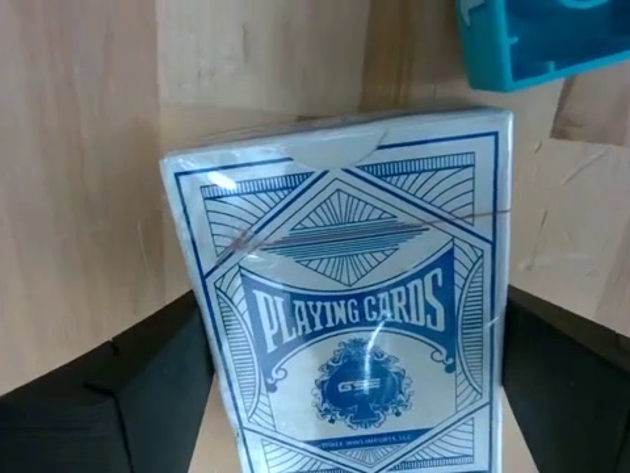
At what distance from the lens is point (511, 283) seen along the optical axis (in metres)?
0.105

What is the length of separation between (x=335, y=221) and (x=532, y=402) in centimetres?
5.8

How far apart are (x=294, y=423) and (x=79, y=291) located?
6.2 cm

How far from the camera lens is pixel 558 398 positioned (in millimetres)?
82

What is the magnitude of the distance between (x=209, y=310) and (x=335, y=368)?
29 millimetres

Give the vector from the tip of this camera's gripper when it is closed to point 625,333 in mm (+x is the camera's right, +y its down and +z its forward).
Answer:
(69, 7, 0)

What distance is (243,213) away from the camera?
0.259 ft

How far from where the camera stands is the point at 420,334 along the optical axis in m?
0.088

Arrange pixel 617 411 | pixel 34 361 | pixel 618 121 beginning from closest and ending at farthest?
pixel 617 411 < pixel 618 121 < pixel 34 361

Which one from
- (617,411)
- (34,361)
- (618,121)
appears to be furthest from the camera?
(34,361)

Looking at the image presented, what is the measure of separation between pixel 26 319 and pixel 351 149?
3.72 inches

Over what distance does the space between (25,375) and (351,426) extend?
89mm

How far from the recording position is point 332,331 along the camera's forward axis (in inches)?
3.45

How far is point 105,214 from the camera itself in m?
0.098

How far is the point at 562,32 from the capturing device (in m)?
0.066

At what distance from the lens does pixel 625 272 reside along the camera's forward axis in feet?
0.338

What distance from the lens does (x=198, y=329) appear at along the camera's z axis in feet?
0.293

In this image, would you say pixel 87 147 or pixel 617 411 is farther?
pixel 87 147

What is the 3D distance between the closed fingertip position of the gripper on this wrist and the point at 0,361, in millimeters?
97

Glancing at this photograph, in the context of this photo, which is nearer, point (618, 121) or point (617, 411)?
point (617, 411)

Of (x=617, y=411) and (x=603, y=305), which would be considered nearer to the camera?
(x=617, y=411)

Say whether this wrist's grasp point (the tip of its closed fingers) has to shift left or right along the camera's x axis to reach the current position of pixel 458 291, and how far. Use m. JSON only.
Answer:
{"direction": "right", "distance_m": 0.017}

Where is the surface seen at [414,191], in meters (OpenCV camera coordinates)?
(0.018, -0.008, 0.077)

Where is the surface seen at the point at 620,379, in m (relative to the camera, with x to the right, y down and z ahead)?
(0.049, 0.023, 0.067)

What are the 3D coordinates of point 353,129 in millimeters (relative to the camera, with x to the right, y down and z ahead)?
(7, -19, 74)

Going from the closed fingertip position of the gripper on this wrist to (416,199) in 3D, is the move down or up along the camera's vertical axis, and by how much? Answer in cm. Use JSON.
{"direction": "up", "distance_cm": 2.4}
